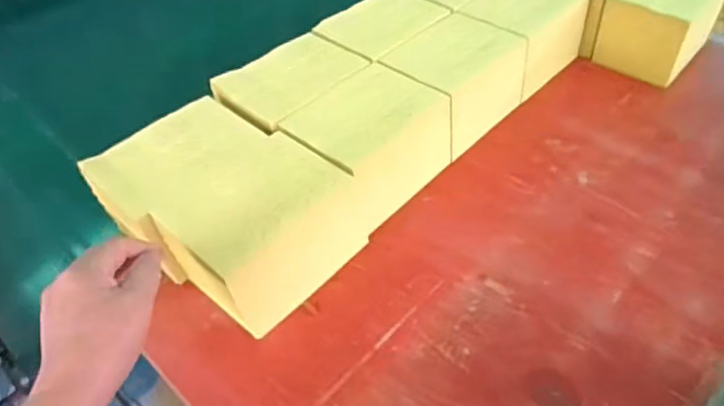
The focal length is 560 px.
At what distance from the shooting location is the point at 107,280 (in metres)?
0.384

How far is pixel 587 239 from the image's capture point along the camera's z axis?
60.8 cm

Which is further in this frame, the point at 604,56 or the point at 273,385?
the point at 604,56

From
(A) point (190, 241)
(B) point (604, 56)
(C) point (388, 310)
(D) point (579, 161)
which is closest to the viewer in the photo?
(A) point (190, 241)

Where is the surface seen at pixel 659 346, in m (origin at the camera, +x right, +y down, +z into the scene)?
(0.278, 0.133, 0.519)

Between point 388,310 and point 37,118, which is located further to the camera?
point 37,118

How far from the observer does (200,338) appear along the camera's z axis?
55.8 cm

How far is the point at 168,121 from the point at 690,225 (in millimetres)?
592

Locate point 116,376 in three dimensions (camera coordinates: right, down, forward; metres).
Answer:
(-0.154, 0.108, 0.361)

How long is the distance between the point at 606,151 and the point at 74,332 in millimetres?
611

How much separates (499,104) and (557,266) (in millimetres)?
236

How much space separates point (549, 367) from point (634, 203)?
0.237 meters

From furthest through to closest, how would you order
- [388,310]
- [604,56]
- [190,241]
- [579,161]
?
1. [604,56]
2. [579,161]
3. [388,310]
4. [190,241]

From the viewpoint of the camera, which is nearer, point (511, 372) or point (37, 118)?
point (511, 372)

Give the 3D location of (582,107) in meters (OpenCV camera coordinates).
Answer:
(0.303, -0.132, 0.752)

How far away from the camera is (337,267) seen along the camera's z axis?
603 millimetres

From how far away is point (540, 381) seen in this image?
50.8 centimetres

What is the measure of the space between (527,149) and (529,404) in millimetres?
335

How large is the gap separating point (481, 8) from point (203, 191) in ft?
1.523

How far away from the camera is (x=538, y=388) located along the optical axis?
504 mm

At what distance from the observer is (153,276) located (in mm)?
411

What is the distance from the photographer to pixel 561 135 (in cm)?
72.1

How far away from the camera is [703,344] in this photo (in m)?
0.516
